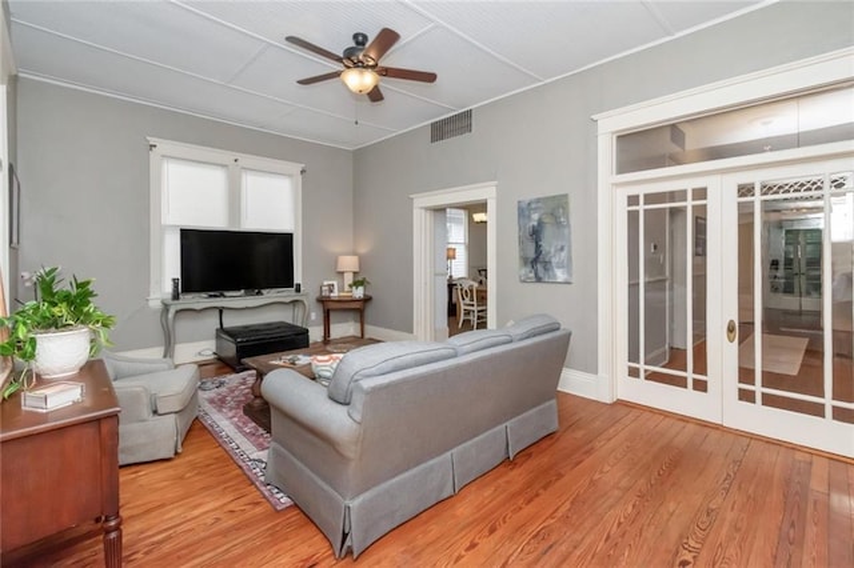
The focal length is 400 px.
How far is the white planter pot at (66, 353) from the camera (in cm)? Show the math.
Edge pixels: (35, 353), (90, 353)
True size ≈ 24.1 cm
Size in the image = 90 − 35 = 55 px
Distance = focal length × true size / size in the image = 400 × 24.1 / 55 = 175.3 cm
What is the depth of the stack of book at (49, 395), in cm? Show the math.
Edge pixels: (21, 404), (84, 389)
True size ≈ 22.9 cm
Size in the image = √((84 − 21)² + (404 − 389)²) = 65 px
Distance = focal length × true size / size in the image = 400 × 22.9 / 65 = 140.9 cm
